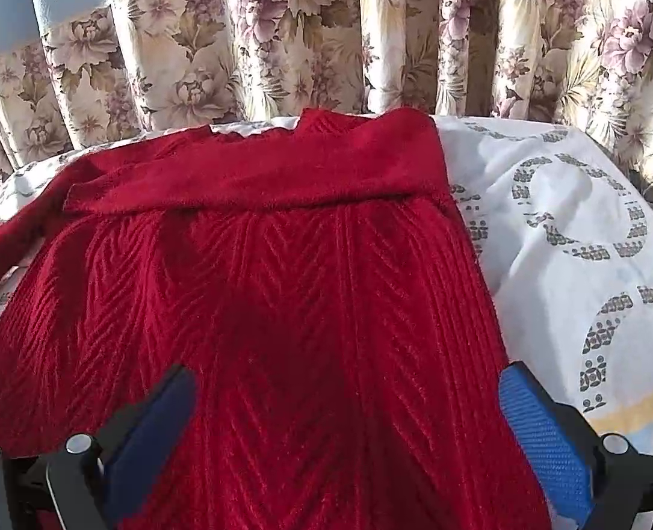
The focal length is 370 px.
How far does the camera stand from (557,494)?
0.063 meters

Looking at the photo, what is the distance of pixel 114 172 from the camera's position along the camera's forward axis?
387mm

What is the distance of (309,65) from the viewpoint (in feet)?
1.931

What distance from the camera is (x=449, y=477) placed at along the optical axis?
14.5 centimetres

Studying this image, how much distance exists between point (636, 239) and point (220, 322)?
0.362 metres

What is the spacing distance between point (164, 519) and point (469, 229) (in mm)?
291

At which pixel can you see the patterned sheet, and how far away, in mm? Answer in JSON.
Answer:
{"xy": [574, 214], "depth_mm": 288}

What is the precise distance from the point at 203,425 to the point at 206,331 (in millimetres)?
61

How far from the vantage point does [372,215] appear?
0.287 m

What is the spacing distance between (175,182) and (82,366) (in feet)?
0.683

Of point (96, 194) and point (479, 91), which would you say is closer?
point (96, 194)

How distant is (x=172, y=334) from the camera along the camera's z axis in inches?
8.53

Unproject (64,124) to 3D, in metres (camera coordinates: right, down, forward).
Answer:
(-0.680, -0.358, 0.730)

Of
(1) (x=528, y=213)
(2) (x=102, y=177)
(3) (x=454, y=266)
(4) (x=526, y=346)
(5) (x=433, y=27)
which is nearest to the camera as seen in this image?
(4) (x=526, y=346)

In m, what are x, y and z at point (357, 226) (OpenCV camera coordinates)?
(0.023, -0.029, 0.280)

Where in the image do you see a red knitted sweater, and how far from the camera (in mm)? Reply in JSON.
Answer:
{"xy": [296, 335], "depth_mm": 217}

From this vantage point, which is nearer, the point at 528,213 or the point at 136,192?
the point at 528,213

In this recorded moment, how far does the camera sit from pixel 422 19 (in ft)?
1.703

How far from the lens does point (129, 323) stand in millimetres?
237
